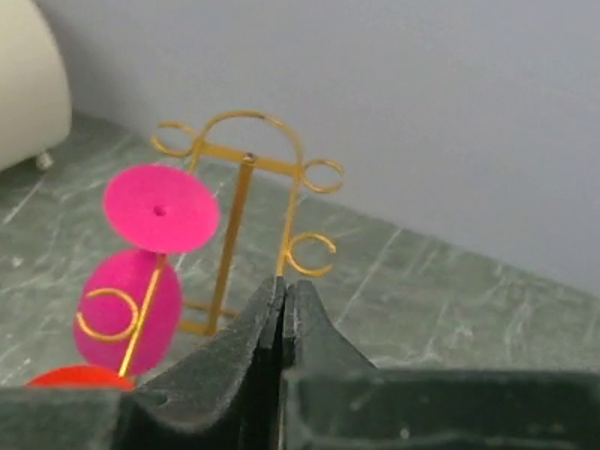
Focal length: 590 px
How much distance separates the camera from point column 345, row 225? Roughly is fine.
0.87 m.
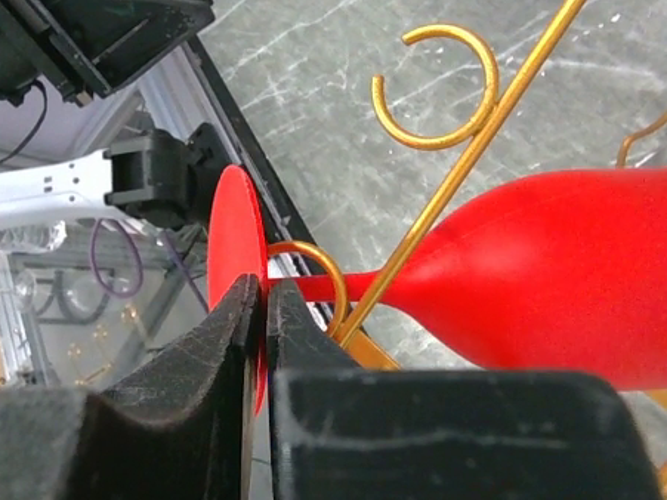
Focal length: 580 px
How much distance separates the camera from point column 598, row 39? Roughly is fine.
0.46 m.
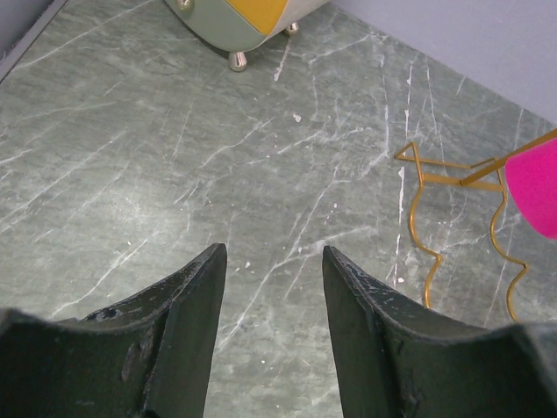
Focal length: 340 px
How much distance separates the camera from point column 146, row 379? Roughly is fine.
0.07 m.
